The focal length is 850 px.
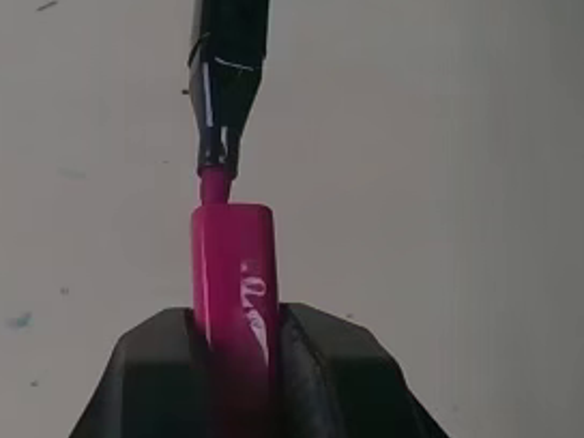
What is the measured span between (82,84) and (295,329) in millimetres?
122

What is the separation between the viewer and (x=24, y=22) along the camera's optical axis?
204 millimetres

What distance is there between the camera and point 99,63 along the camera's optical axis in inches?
7.80

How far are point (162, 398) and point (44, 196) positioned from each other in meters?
0.112

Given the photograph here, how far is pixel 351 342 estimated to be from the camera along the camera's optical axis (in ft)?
0.278

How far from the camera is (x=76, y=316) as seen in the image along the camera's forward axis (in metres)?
0.160

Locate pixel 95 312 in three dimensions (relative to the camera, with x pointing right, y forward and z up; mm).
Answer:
(-38, 160, -18)

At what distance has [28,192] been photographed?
176 mm

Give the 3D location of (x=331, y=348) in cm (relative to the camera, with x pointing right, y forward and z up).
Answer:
(0.4, 8.3, -1.3)

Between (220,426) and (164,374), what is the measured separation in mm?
16

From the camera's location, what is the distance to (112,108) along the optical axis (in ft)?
0.624

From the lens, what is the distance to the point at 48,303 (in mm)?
161

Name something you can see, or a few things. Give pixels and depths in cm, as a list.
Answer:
- cap [237, 316]: 9.6 cm

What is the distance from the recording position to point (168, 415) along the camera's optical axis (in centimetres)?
7.1
